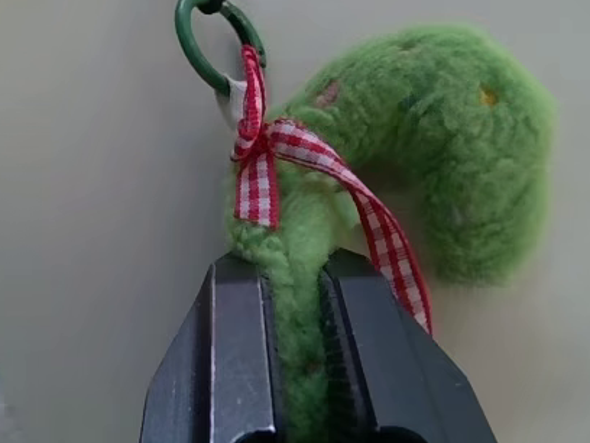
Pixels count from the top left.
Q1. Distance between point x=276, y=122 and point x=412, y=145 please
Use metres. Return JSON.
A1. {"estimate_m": 0.023}

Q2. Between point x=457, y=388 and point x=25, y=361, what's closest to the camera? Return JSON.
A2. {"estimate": "point x=457, y=388"}

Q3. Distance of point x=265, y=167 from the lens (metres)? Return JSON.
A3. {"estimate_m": 0.091}

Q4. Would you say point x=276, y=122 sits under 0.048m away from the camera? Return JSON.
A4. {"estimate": false}

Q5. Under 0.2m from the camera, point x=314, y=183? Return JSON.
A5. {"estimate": true}

